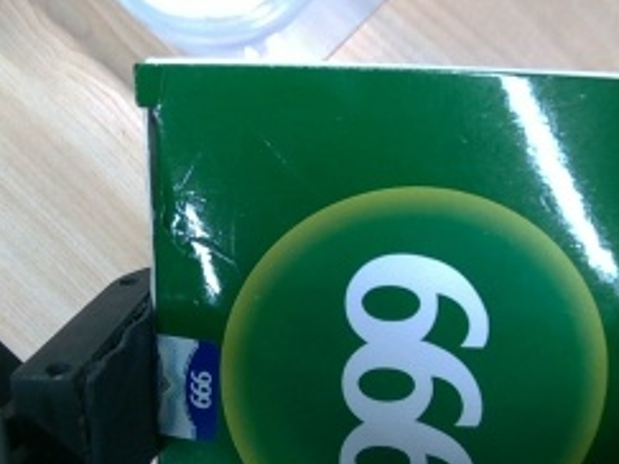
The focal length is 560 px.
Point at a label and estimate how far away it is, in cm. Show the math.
Position in the image: (416, 358)
Endpoints: (225, 373), (607, 373)
Apparent size = 607 - 225 = 382 px
True size: about 5.5 cm
Distance from the camera = focal length * true size / apparent size = 560 * 5.5 / 382 = 8.1 cm
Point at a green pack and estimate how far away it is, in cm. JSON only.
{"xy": [419, 217], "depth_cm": 7.6}
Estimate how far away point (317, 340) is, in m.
0.078
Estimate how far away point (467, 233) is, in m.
0.076
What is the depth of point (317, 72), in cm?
7.3
